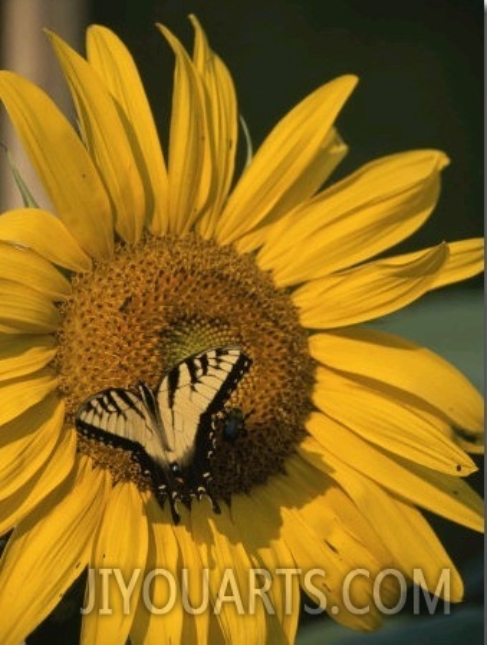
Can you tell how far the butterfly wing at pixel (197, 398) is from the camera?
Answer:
I'd say 732 millimeters.
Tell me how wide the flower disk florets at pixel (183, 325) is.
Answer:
100 millimeters or so.
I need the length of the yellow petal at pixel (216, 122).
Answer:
It comes to about 84 millimeters.
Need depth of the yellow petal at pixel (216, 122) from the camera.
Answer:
Around 765 millimeters.
